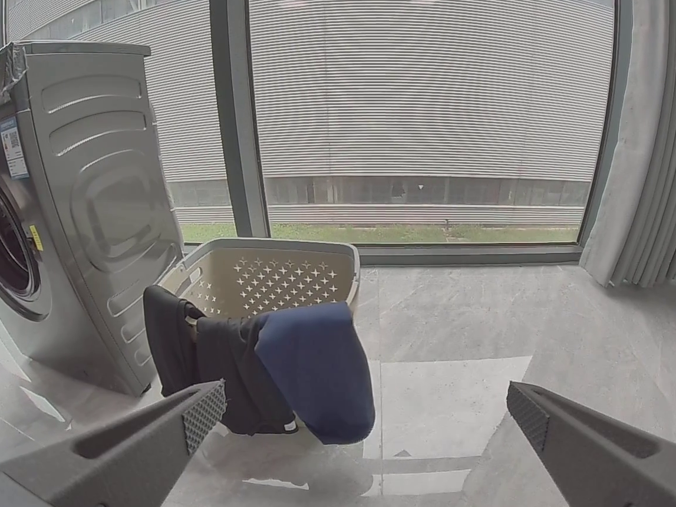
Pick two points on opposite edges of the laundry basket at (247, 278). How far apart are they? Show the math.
Real size ≈ 42.0 cm
Edge pixels: (162, 278), (359, 278)
Size in the image = 359 − 162 = 197 px
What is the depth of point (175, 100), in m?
1.037
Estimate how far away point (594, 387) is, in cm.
64.9
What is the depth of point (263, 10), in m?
0.916
